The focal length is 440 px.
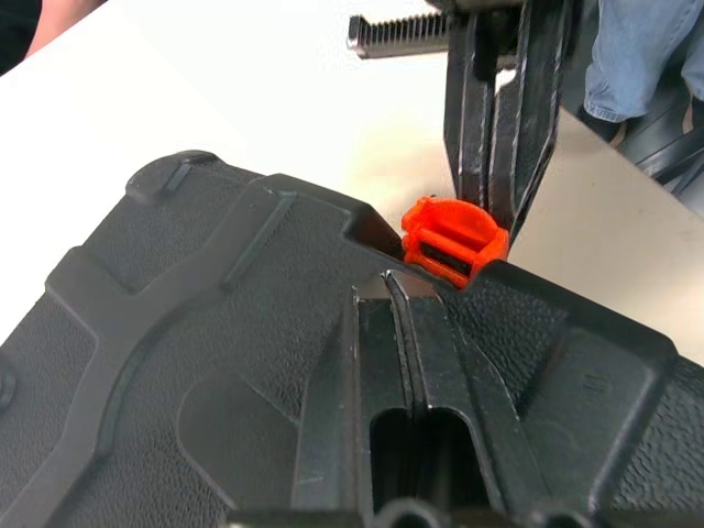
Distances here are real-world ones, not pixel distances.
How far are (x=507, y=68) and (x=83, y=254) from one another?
15.6cm

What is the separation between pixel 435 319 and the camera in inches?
3.20

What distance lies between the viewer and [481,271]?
95 mm

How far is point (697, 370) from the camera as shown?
3.01 inches

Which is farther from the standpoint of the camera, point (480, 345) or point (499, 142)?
point (499, 142)

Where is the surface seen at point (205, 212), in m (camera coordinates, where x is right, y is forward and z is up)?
(-0.049, 0.145, 0.017)

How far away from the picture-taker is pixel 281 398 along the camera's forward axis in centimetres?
10.0

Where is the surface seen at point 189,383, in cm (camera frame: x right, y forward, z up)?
(-4.2, 11.2, -3.1)

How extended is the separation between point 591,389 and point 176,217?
13.2 centimetres

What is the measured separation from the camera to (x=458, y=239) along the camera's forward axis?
0.116 meters

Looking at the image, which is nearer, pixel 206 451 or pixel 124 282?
pixel 206 451

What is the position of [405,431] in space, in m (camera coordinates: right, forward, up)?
(0.008, 0.061, -0.024)

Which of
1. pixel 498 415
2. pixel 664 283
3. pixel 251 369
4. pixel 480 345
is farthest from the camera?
pixel 664 283

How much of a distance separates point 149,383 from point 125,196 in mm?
82

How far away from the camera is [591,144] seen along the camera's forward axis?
0.163 metres

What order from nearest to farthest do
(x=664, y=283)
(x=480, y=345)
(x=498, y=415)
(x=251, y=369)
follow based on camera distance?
(x=498, y=415), (x=480, y=345), (x=251, y=369), (x=664, y=283)

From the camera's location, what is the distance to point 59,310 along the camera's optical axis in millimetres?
150

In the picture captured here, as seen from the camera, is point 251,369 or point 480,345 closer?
point 480,345

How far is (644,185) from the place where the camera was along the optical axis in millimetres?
149

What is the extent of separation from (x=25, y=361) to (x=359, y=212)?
0.127 metres

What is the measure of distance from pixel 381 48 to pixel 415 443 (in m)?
0.122

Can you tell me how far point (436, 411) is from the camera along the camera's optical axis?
0.060 metres

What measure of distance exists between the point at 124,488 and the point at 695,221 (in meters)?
0.184
